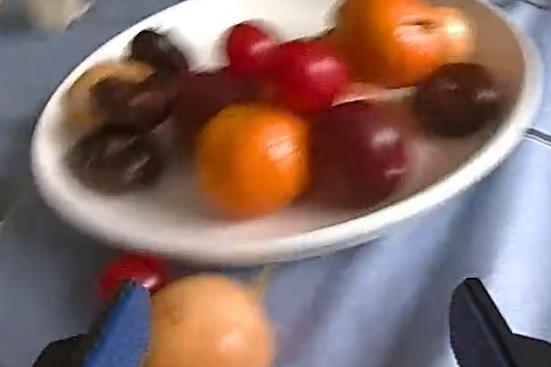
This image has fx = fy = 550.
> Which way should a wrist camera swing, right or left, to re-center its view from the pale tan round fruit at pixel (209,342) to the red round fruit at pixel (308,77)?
right
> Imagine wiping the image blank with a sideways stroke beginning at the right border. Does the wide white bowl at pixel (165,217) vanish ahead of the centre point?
no
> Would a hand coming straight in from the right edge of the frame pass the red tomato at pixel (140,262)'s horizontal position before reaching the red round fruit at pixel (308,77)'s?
no
